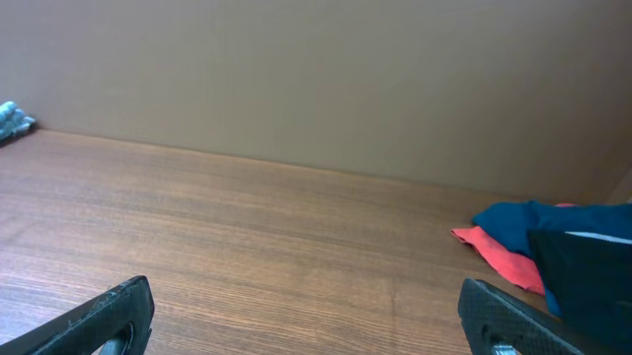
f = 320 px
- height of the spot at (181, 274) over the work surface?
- Around 0.0cm
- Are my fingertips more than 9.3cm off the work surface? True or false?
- True
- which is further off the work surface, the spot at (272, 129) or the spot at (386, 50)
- The spot at (386, 50)
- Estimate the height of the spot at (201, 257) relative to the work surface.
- Around 0.0cm
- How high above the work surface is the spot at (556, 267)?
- Around 3.9cm
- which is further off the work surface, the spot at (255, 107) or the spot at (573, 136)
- The spot at (573, 136)
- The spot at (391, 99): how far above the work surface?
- Around 14.9cm
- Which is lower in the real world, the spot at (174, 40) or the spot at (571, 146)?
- The spot at (571, 146)
